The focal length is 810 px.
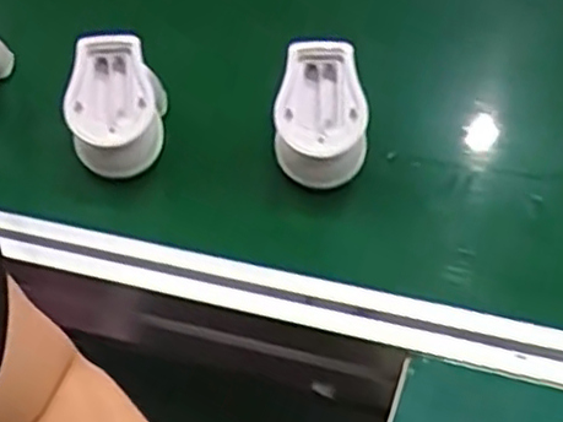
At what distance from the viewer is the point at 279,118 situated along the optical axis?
54.6 cm

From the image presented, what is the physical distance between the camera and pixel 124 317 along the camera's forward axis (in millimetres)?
538

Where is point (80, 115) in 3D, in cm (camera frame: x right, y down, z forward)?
(-14.0, -6.6, 56.6)

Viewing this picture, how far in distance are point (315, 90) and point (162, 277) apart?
6.68 inches

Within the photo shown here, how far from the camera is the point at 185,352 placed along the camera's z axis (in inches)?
21.18

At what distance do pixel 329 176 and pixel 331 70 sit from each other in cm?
7.3

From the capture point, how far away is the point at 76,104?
22.22 inches

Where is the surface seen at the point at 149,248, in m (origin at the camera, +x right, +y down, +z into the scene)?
(-0.087, 0.025, 0.534)

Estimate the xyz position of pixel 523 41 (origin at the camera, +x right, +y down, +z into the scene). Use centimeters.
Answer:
(36.0, -25.3, 120.5)

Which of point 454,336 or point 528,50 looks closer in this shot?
point 454,336

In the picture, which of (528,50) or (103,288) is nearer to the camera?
(103,288)

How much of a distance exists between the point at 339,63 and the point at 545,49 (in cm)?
75.5

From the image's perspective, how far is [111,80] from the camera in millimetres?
585

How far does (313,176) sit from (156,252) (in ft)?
0.385

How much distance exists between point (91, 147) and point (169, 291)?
137 mm

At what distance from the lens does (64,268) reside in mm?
529

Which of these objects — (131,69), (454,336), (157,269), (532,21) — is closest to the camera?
(454,336)

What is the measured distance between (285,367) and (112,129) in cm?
20.5

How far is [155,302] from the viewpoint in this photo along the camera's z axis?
0.516 metres

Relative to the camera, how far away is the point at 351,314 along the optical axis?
48.7 centimetres

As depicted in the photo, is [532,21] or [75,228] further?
[532,21]

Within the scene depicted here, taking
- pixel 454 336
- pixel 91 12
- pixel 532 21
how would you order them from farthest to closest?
pixel 91 12 > pixel 532 21 > pixel 454 336

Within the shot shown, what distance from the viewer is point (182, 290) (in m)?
0.509
